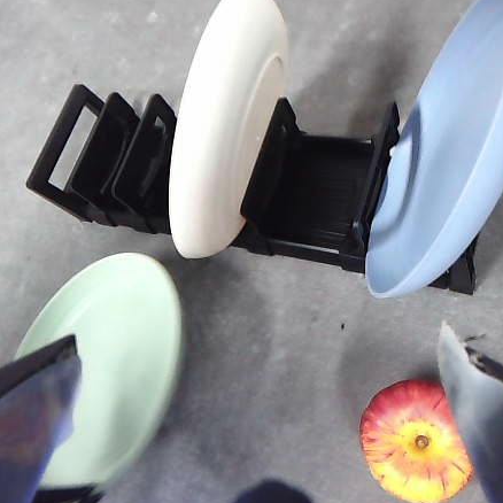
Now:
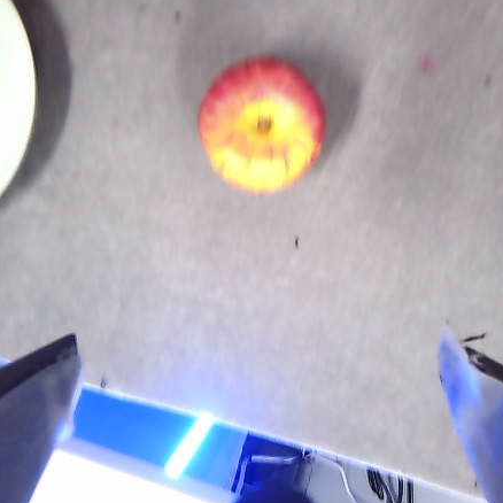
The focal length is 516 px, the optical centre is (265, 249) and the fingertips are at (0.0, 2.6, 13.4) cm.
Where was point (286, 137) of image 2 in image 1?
[442, 458]
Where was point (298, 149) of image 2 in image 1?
[455, 471]
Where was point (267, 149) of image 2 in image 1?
[424, 468]
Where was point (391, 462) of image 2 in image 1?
out of view
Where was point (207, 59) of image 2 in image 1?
[368, 373]
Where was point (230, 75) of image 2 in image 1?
[390, 394]
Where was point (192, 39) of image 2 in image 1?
[354, 347]
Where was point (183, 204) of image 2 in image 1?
[338, 502]
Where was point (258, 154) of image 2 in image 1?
[416, 472]
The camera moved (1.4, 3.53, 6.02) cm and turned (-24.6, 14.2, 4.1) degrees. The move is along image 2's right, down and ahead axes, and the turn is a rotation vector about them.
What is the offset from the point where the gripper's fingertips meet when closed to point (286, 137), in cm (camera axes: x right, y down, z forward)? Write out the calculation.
Match in image 1: (442, 458)
Lens distortion: small
With the camera's turn undone = (442, 458) rotated by (24.6, -14.2, -4.1) degrees = (304, 214)
Shift in y = 214 - 137 = 77 px
Pixels from centre = 214 - 249 = -35 px
Depth = (focal length * move down - pixels from centre * move ahead) / shift = (516 * 3.53 - (-35) * 6.02) / 77 = (1821.48 - (-210.7)) / 77 = 2032.18 / 77 = 26.4 cm
Right of the camera = (x - centre x) * depth / focal length = (286 - 265) * 26.4 / 516 = 1.1 cm
Down from the camera = (y - centre y) * depth / focal length = (137 - 249) * 26.4 / 516 = -5.7 cm
Offset = (right, down, depth) - fingertips = (1.1, -5.7, 26.4) - (0.0, 2.6, 13.4) = (1.1, -8.3, 13.0) cm
Between the fingers? no
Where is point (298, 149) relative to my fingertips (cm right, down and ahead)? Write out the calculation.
Match in image 1: (455, 471)
Lens distortion: small
With the camera's turn undone = (455, 471) rotated by (24.6, -14.2, -4.1) degrees = (315, 223)
Shift in y = 223 - 149 = 74 px
Pixels from centre = 223 - 249 = -26 px
Depth = (focal length * move down - pixels from centre * move ahead) / shift = (516 * 3.53 - (-26) * 6.02) / 74 = (1821.48 - (-156.52)) / 74 = 1978 / 74 = 26.7 cm
Right of the camera = (x - centre x) * depth / focal length = (298 - 265) * 26.7 / 516 = 1.7 cm
Down from the camera = (y - centre y) * depth / focal length = (149 - 249) * 26.7 / 516 = -5.2 cm
Offset = (right, down, depth) - fingertips = (1.7, -5.2, 26.7) - (0.0, 2.6, 13.4) = (1.7, -7.8, 13.3) cm
Between the fingers? no
